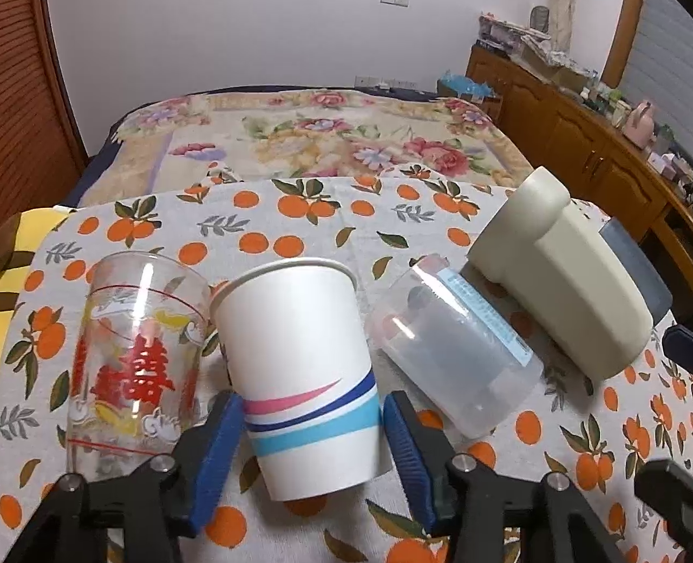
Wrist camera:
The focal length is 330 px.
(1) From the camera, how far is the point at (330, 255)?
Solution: The depth is 22.4 cm.
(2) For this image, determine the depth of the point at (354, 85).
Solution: I'd estimate 183.2 cm.
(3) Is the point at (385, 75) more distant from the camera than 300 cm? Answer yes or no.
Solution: no
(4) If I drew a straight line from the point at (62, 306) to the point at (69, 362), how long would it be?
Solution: The distance is about 4.6 cm.
